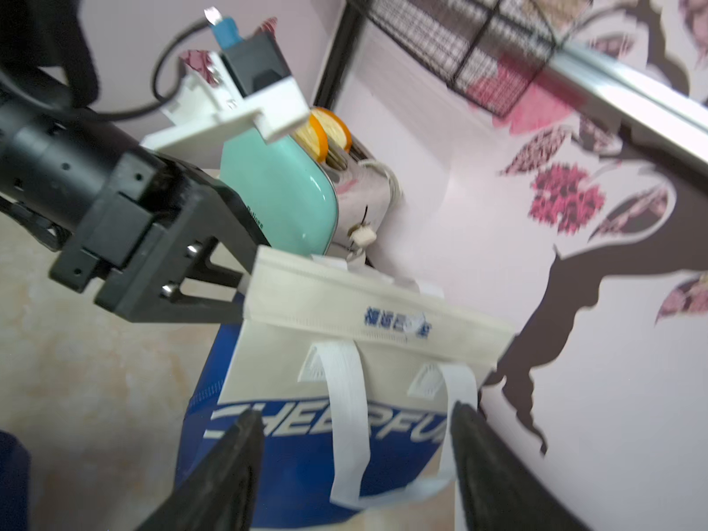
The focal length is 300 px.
What's the depth of pixel (582, 252) in this frame?
Answer:
37.6 centimeters
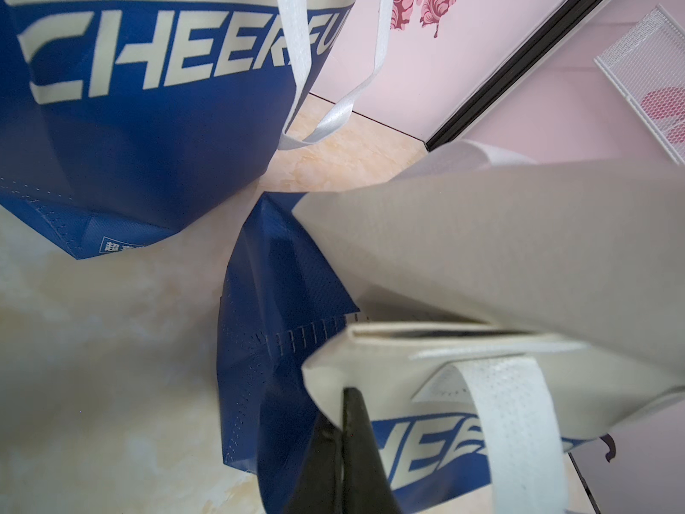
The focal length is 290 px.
What's the depth of pixel (113, 484) in this frame?
Answer:
16.5 centimeters
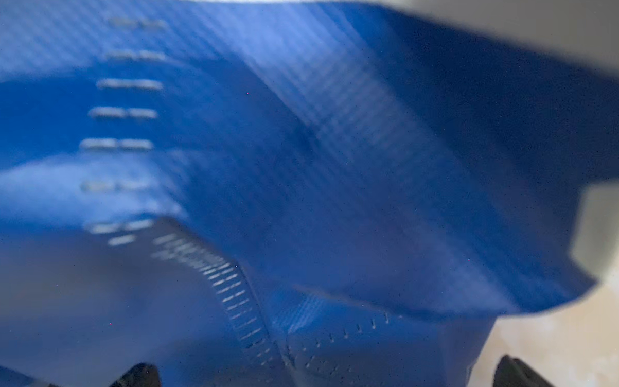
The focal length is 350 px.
What's the depth of pixel (515, 331) in this frame?
Answer:
17.0 centimeters
